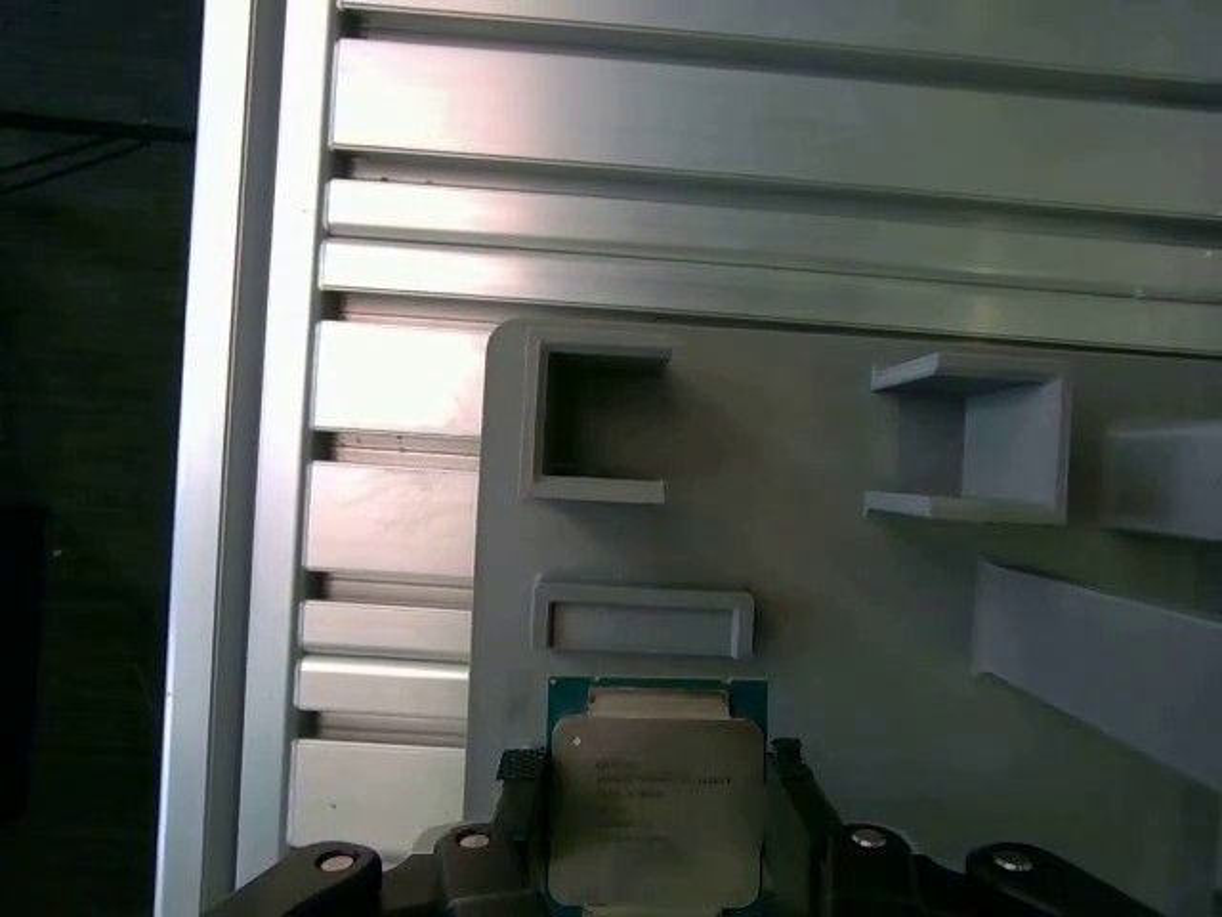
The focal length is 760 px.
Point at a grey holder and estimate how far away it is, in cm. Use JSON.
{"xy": [982, 457], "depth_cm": 20.5}
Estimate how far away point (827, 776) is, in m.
0.21
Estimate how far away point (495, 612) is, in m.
0.21
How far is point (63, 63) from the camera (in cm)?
105.6
